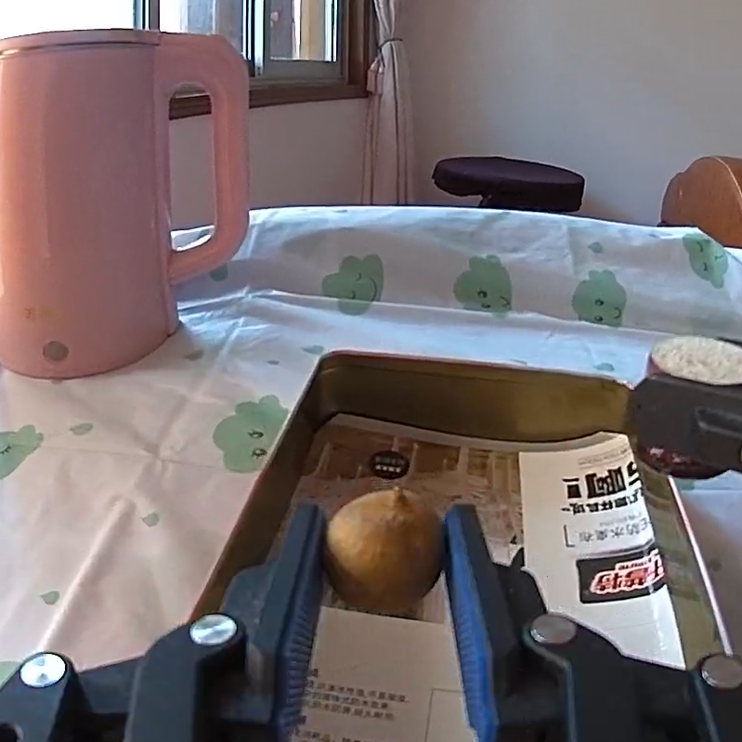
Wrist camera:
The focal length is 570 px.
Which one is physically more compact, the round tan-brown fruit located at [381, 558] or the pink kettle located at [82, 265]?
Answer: the round tan-brown fruit
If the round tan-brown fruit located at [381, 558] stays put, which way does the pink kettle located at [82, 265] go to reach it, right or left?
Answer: right
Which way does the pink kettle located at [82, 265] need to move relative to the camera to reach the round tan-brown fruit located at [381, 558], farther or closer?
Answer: closer
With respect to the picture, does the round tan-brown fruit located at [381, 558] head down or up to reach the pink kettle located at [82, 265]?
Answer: up
